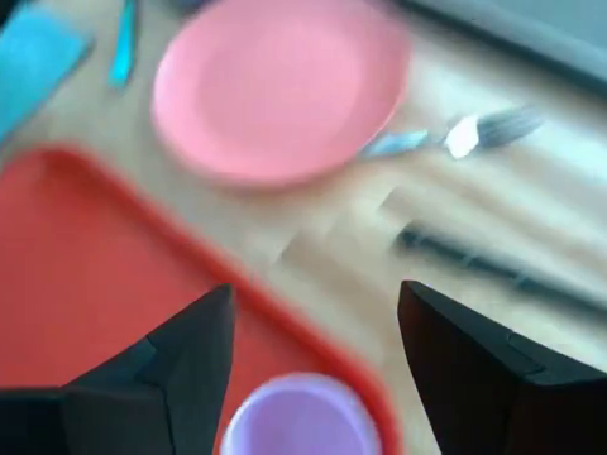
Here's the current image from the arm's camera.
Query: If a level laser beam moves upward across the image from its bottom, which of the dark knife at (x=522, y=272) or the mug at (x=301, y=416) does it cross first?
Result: The mug.
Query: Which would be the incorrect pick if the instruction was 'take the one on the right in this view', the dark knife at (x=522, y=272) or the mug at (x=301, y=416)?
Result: The mug.
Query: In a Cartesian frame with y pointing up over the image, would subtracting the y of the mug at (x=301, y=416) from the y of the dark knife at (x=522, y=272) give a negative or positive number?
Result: Positive.
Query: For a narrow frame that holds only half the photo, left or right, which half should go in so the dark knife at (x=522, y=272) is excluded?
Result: Left.
